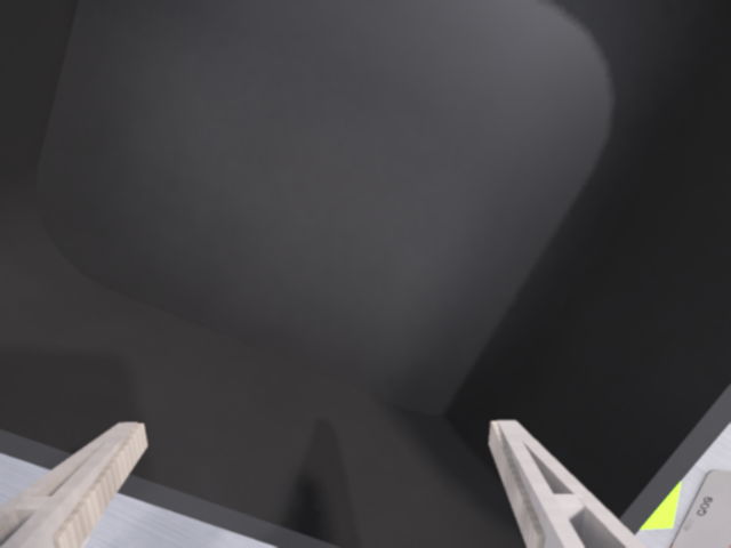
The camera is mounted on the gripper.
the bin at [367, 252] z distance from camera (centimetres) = 17.0
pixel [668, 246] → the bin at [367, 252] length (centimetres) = 9.2
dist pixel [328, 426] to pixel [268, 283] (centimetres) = 5.4
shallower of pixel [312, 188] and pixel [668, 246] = pixel [668, 246]
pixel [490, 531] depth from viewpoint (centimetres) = 14.0
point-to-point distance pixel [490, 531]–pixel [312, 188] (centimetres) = 11.8
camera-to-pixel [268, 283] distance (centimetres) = 17.4
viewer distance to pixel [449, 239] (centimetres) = 16.9
